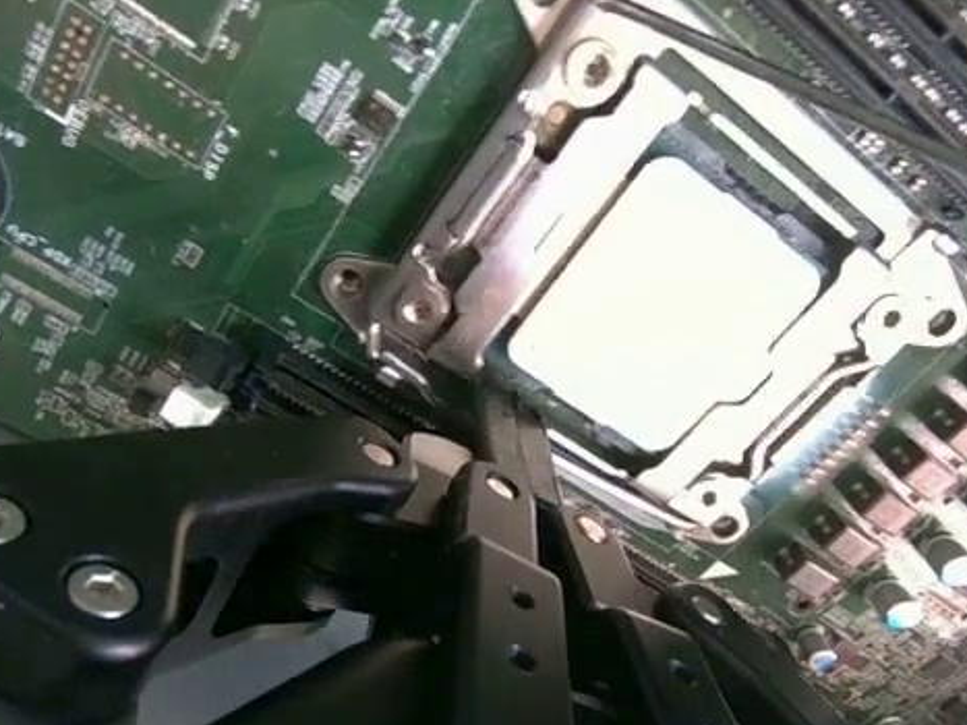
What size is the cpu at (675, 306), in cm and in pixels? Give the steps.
True span ≈ 4.4 cm
Endpoints: (590, 418), (749, 211)
Span in the image = √((749 − 590)² + (418 − 211)²) = 261 px
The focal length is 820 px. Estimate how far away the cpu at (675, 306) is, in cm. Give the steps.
Distance from the camera = focal length × true span / span in the image = 820 × 4.4 / 261 = 13.8 cm
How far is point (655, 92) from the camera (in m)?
0.12
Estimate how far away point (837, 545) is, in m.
0.17
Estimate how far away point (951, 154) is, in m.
0.13
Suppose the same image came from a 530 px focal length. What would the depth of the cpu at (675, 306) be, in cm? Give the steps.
Distance from the camera = focal length × true span / span in the image = 530 × 4.4 / 261 = 8.9 cm
